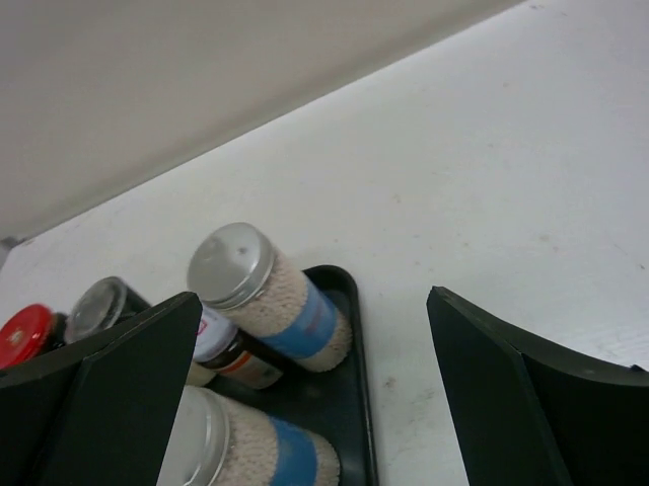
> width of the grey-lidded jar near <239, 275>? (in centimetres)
My estimate is 5.4 cm.
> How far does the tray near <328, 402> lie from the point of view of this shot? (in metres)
Roughly 0.327 m from the viewpoint.
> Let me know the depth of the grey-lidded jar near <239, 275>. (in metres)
0.237 m from the camera.
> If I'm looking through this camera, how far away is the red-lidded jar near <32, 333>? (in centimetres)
Around 33.0 cm.
